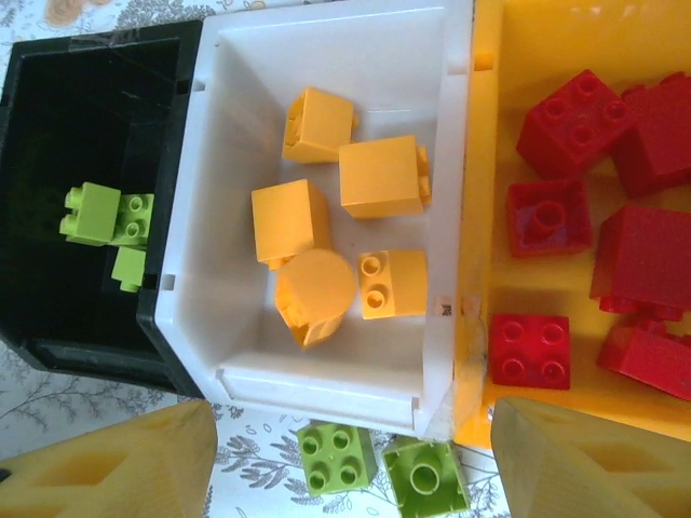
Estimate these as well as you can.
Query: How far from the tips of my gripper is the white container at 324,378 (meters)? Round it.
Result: 0.10 metres
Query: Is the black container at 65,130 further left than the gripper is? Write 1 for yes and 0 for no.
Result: 1
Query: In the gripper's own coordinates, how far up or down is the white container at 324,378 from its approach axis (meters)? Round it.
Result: down by 0.06 metres
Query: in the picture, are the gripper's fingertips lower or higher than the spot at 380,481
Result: higher
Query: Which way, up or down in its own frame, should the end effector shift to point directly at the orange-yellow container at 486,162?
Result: up
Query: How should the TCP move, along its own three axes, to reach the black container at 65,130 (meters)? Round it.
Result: left by 0.17 metres, up by 0.04 metres, forward by 0.19 metres
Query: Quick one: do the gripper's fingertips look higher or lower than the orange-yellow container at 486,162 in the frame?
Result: lower
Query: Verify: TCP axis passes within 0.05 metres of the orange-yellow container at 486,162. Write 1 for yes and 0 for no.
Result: 0
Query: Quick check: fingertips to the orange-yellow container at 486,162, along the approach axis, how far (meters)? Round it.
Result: 0.08 metres
